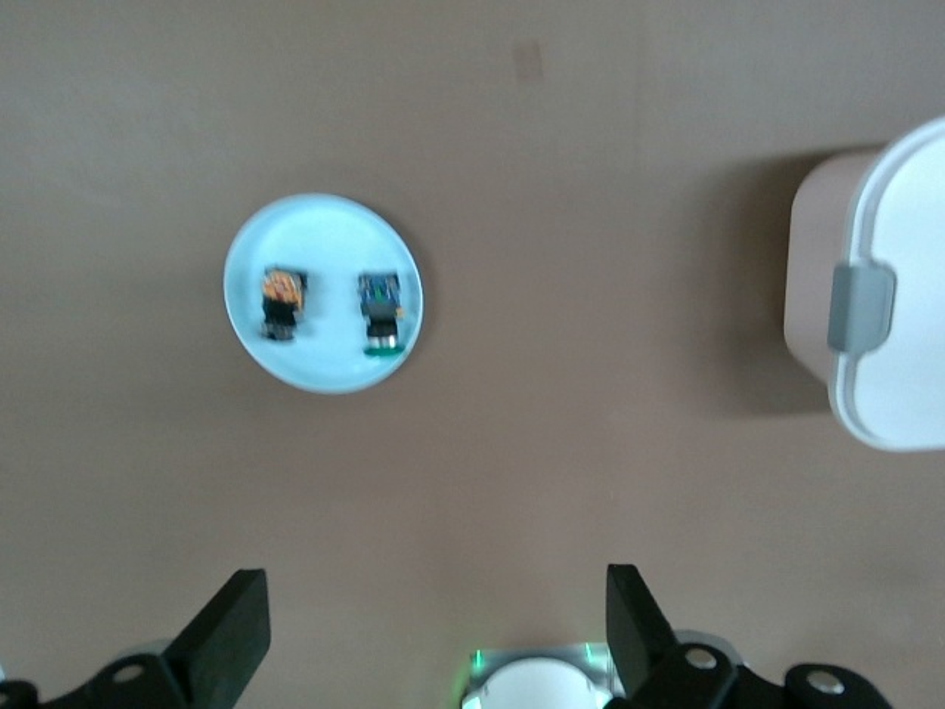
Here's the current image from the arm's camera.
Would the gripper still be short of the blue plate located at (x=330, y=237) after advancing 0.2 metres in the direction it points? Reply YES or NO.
YES.
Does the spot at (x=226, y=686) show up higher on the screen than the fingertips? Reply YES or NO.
NO.
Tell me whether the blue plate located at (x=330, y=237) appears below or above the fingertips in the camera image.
Above.
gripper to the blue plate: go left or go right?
left
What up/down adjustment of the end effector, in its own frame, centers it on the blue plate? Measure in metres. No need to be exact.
up by 0.14
